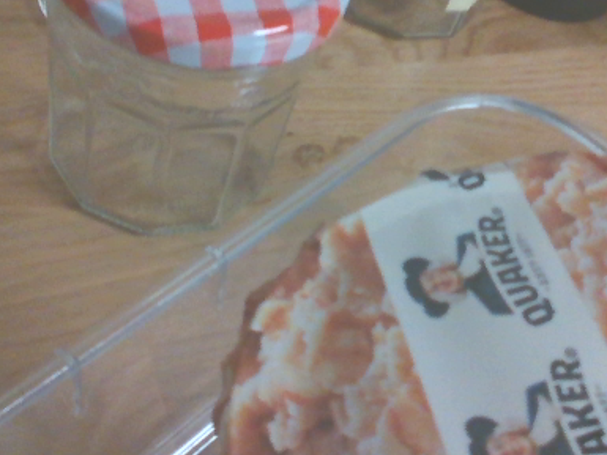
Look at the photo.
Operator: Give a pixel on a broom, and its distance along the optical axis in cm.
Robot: I can't find the broom in this picture.
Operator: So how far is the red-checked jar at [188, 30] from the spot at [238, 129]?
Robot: 4.8 cm
